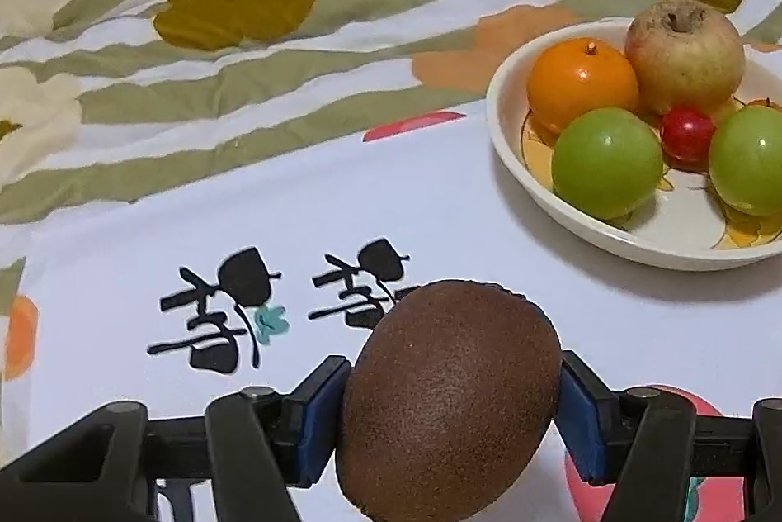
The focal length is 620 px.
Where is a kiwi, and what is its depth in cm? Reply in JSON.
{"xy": [449, 402], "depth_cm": 12.0}
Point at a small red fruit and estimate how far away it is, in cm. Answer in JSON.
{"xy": [687, 130], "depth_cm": 30.6}
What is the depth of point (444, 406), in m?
0.12
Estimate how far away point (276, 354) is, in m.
0.26
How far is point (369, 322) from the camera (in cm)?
26.6
